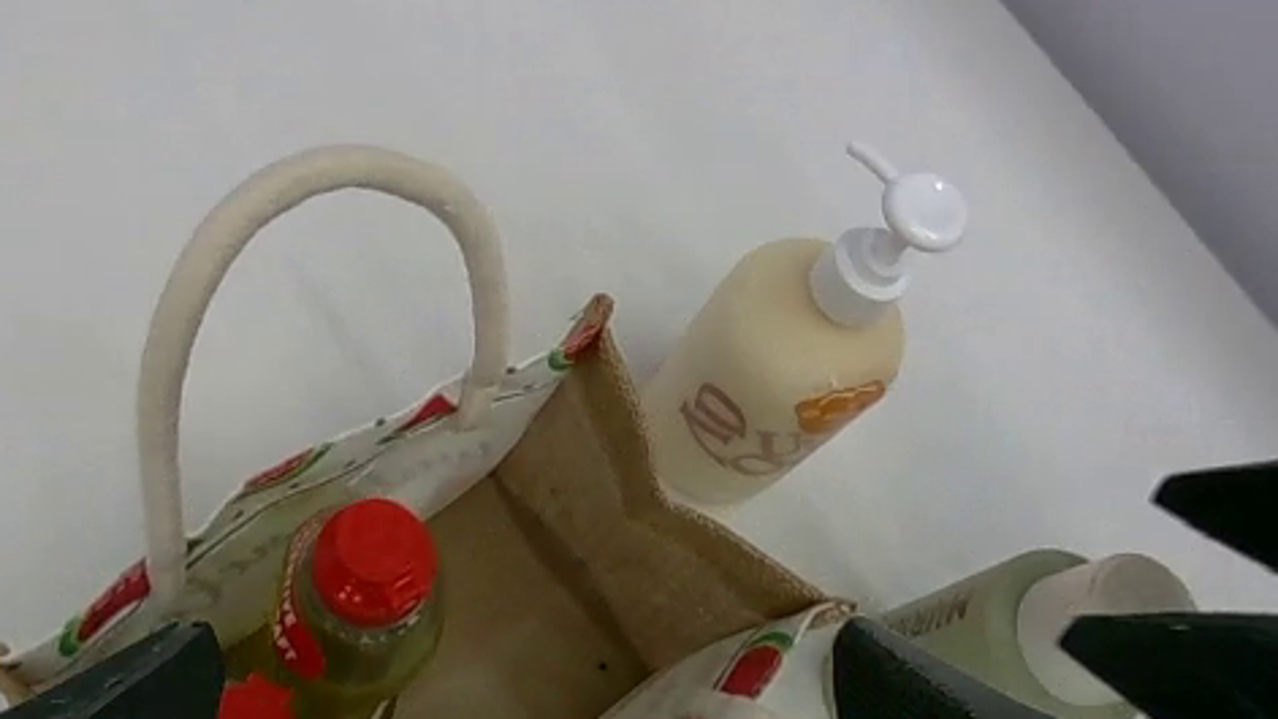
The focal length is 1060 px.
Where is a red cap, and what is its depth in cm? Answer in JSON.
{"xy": [373, 571], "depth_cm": 24.3}
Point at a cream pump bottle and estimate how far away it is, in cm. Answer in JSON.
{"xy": [796, 345], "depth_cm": 38.9}
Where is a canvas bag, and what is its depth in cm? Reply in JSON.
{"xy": [633, 611], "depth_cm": 41.1}
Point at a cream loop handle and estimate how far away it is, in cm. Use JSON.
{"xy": [337, 169], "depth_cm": 22.1}
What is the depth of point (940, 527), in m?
0.52
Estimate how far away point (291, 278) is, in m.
0.49
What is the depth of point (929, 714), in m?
0.11
